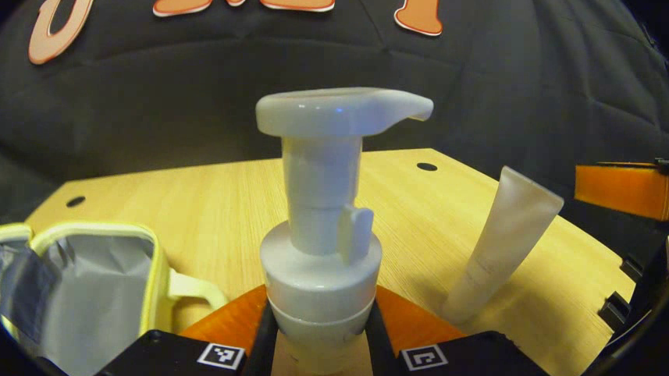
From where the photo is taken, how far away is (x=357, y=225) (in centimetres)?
8.0

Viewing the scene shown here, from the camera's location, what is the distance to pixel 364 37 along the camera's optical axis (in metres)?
0.47

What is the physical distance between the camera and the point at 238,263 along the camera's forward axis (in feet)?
0.92

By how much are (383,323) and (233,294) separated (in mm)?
200

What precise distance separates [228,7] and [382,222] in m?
0.55

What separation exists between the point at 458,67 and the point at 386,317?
77.2 cm

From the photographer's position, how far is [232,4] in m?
0.33

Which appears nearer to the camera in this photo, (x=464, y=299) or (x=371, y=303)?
(x=371, y=303)

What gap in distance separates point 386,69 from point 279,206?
44.9cm

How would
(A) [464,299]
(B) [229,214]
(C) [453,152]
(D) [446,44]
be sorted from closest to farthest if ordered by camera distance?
(A) [464,299] < (B) [229,214] < (D) [446,44] < (C) [453,152]

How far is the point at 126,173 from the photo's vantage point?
18.67 inches

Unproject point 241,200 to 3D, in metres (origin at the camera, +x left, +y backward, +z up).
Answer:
(0.165, -0.423, -0.027)

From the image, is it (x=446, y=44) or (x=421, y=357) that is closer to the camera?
(x=421, y=357)

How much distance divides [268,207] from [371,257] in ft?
1.11

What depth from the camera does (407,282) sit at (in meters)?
0.26

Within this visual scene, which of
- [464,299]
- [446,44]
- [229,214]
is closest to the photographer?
[464,299]

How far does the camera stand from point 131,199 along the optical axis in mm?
393

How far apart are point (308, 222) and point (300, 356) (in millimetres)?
111

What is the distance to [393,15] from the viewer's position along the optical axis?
45.7 cm

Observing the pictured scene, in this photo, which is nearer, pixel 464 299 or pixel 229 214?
pixel 464 299

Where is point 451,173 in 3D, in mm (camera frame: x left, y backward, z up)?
(-300, -589, 40)

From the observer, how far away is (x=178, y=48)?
0.35 metres

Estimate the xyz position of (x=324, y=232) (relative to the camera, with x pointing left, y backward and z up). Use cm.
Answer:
(0.3, -8.4, -1.7)
